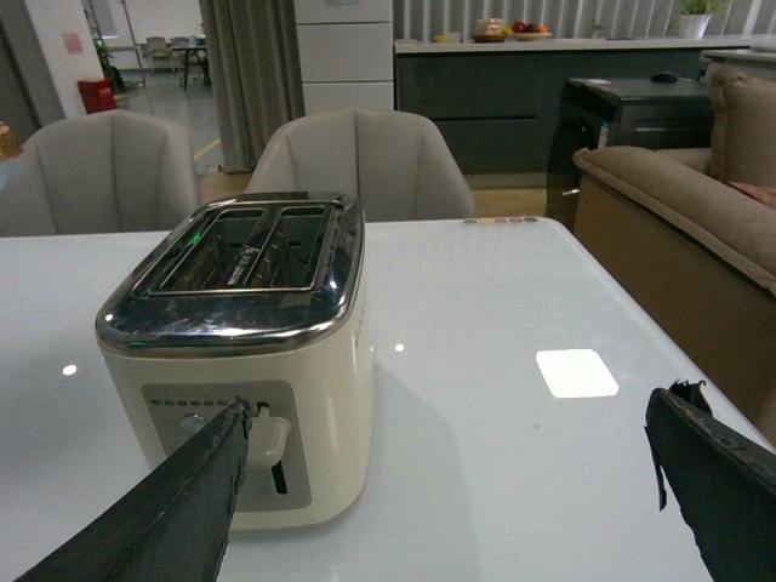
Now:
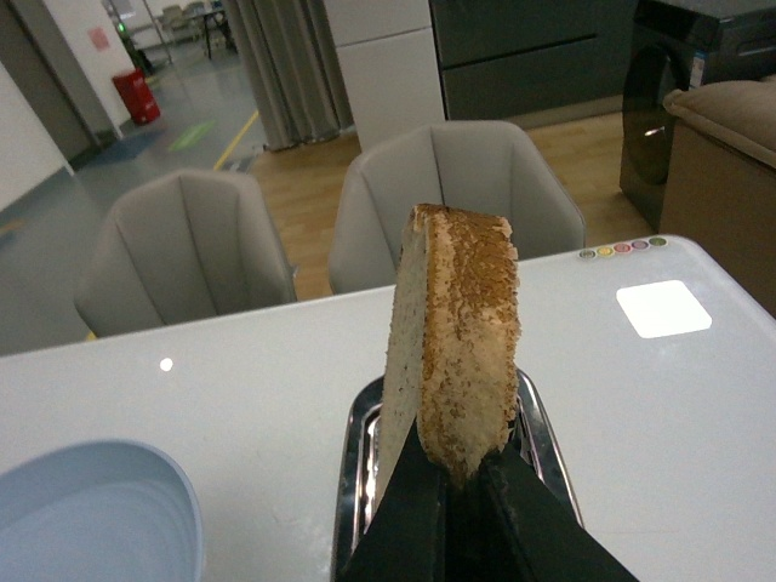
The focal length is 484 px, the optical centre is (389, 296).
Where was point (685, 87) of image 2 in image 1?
[592, 148]
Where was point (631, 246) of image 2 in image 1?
[508, 220]
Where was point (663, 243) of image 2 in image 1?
[535, 221]
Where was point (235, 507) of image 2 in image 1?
[85, 354]
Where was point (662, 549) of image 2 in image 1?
[467, 394]
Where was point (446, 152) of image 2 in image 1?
[365, 132]
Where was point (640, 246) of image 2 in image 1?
[516, 221]
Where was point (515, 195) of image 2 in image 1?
[421, 177]
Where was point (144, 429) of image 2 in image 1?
[12, 300]
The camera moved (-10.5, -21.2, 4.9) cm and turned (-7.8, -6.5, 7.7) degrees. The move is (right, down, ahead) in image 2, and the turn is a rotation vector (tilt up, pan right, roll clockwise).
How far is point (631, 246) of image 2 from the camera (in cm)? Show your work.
Match in image 1: (508, 220)
Lens distortion: small
Without the rotation = (508, 220) rotated by (7.8, 6.5, -7.7) degrees = (556, 126)
Shift in y = 126 − 246 = -120 px
Pixels from centre = 126 − 296 = -170 px
Depth = (focal length × move down − pixels from centre × move ahead) / shift = (484 × (-21.2) − (-170) × 4.9) / (-120) = (-10260.8 − (-833)) / (-120) = -9427.8 / (-120) = 78.6 cm
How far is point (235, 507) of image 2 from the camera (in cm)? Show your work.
Match in image 1: (85, 354)
Lens distortion: small
Without the rotation = (85, 354) rotated by (7.8, 6.5, -7.7) degrees = (165, 320)
Shift in y = 320 − 507 = -187 px
Pixels from centre = 320 − 296 = 24 px
Depth = (focal length × move down − pixels from centre × move ahead) / shift = (484 × (-21.2) − 24 × 4.9) / (-187) = (-10260.8 − 117.6) / (-187) = -10378.4 / (-187) = 55.5 cm
